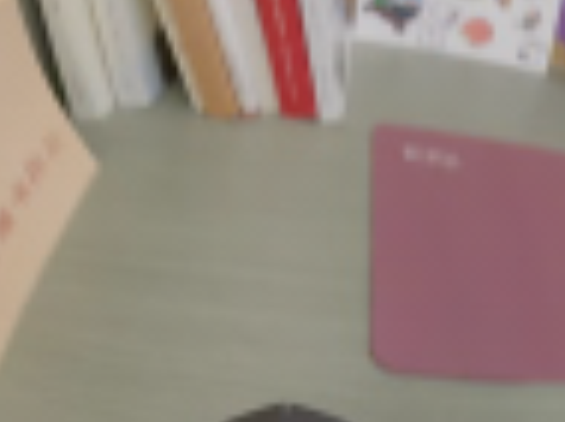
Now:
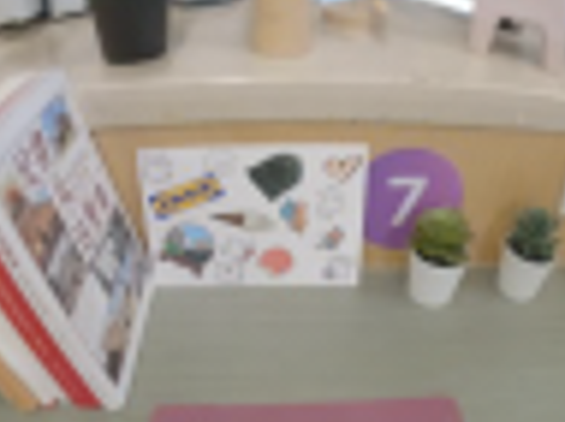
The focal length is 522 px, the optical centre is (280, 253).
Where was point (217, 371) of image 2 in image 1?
[432, 107]
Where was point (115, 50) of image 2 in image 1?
out of view
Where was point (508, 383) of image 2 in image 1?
out of view
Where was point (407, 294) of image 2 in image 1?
out of view
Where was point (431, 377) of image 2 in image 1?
out of view
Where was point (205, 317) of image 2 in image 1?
[409, 68]
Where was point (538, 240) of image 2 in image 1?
out of view
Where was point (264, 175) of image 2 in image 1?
out of view
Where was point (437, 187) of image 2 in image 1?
out of view
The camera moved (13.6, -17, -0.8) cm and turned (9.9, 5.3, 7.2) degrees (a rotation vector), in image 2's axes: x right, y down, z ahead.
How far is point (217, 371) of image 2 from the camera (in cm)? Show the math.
Same point in image 1: (432, 107)
Lens distortion: too large to triangulate
Depth ≈ 46.0 cm
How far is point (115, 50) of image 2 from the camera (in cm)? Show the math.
Same point in image 1: out of view, so can't triangulate
Depth ≈ 46.0 cm
